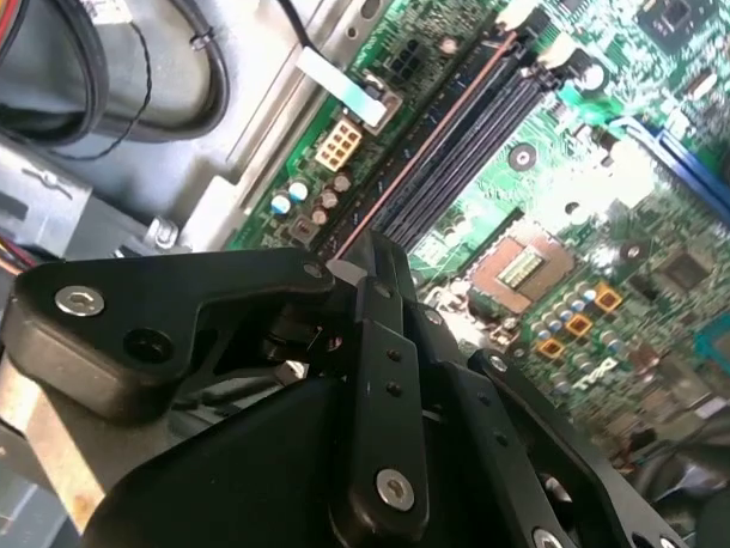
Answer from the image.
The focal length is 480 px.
point x=601, y=72 to point x=238, y=369 straight line (cm): 17.5
point x=613, y=405 to point x=20, y=133 straight line (cm): 31.9
point x=527, y=403 to point x=707, y=400 straight line (cm): 18.0
farthest of point x=601, y=72 and point x=527, y=403: point x=601, y=72
